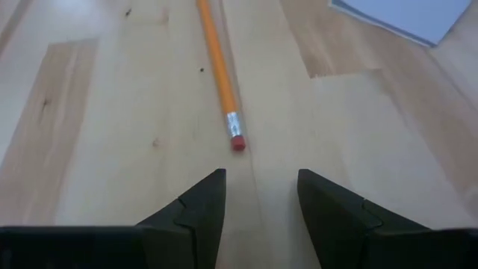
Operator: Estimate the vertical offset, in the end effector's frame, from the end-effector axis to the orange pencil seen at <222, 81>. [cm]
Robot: 3.5 up
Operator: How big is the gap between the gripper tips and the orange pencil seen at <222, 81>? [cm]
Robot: 6.5
